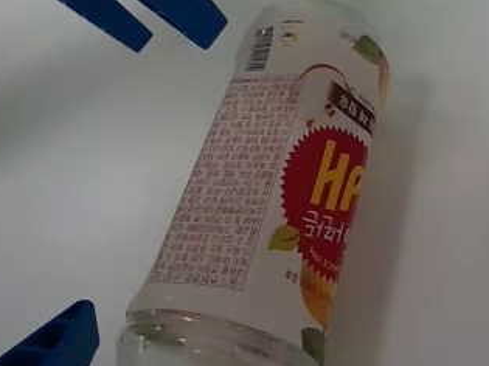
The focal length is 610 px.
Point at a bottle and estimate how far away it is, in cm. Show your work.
Location: (232, 326)
Endpoints: (151, 273), (327, 326)
Size in pixels = sqrt((327 - 151)**2 + (326 - 273)**2) = 184 px
Physical size ~ 5.9 cm
Distance = focal length * physical size / size in pixels = 610 * 5.9 / 184 = 19.6 cm
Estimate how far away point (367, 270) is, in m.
0.245
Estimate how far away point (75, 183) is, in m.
0.333
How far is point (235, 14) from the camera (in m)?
0.380
